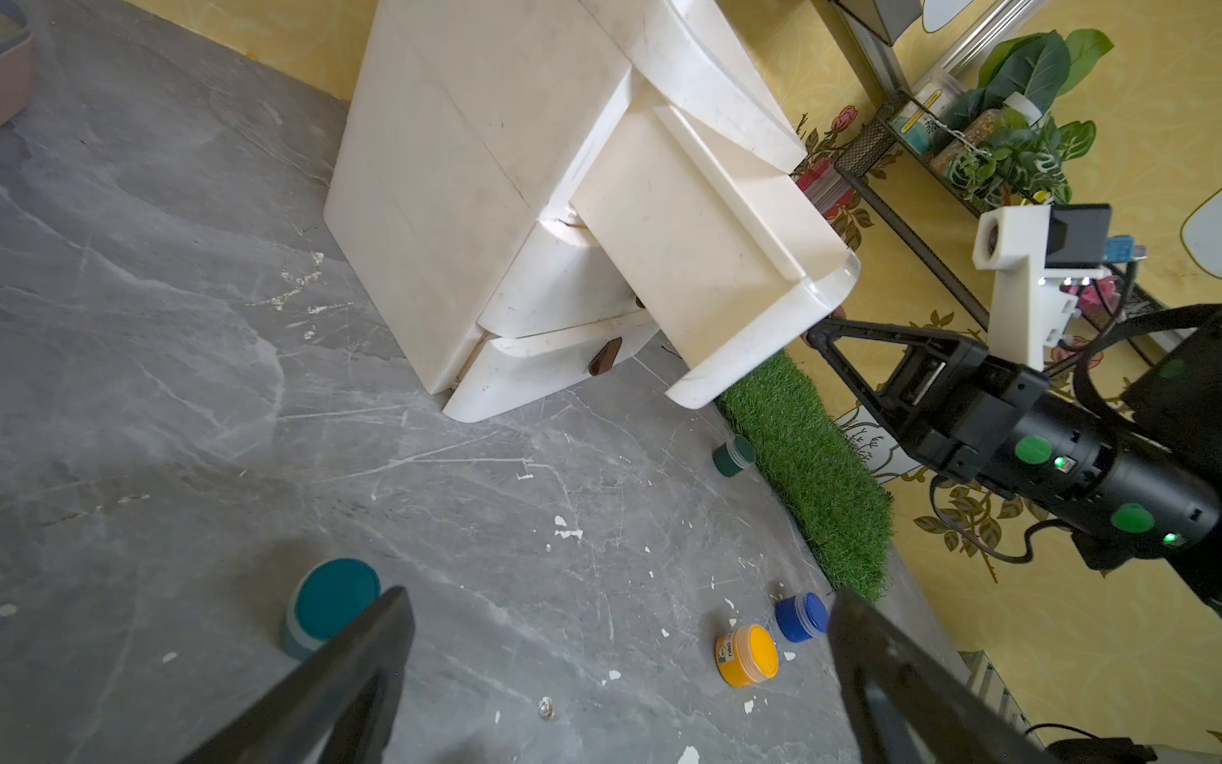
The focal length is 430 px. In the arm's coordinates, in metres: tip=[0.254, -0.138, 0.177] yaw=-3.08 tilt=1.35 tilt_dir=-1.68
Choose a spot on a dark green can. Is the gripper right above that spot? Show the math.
Dark green can: pixel (732, 454)
Where the gripper would land: (376, 737)
Offset right in the image ≈ 0.267 m
Offset up in the image ≈ 0.246 m
Image right, in the arm's axes = (cos(yaw), sin(yaw)) = (cos(-3.08), sin(-3.08)) = (-0.998, -0.062)
Image up, in the arm's axes = (-sin(yaw), cos(yaw)) = (0.062, -0.998)
Move = offset right · image right + offset up · image up = 0.267 · (-0.998, -0.062) + 0.246 · (0.062, -0.998) = (-0.251, -0.262) m
New position = tip + move = (0.254, -0.138) + (-0.251, -0.262) = (0.003, -0.400) m
Length of the move = √((-0.251)² + (-0.262)²) = 0.363 m
Lined up (within 0.02 m)? 0.363 ≥ 0.02, so no
